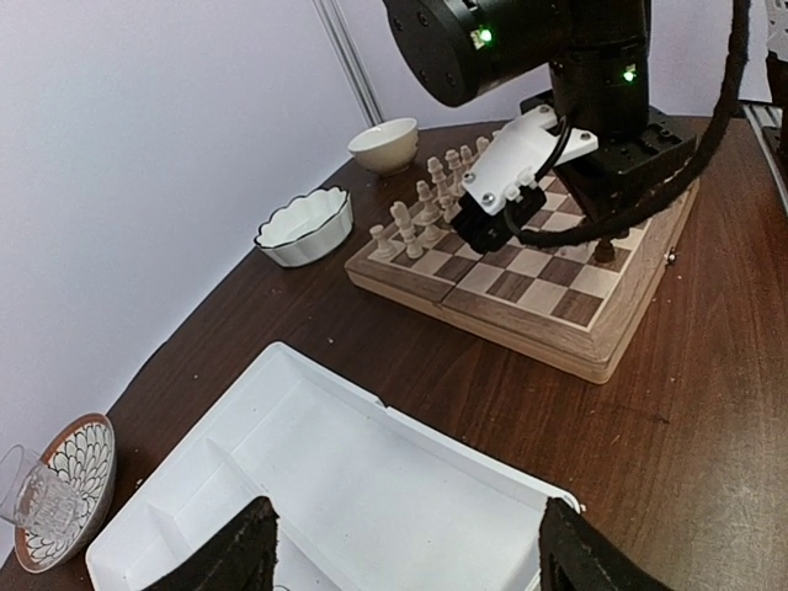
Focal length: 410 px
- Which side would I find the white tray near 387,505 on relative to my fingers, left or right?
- left
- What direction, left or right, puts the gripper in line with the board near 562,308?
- right
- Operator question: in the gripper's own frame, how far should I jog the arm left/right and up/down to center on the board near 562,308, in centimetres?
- right by 11.0 centimetres / down by 3.1 centimetres
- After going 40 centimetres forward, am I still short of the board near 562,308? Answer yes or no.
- no
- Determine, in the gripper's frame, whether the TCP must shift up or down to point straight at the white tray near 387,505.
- down
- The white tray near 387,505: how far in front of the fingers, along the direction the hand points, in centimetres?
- 10.8 centimetres
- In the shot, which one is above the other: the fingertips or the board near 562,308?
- the board near 562,308
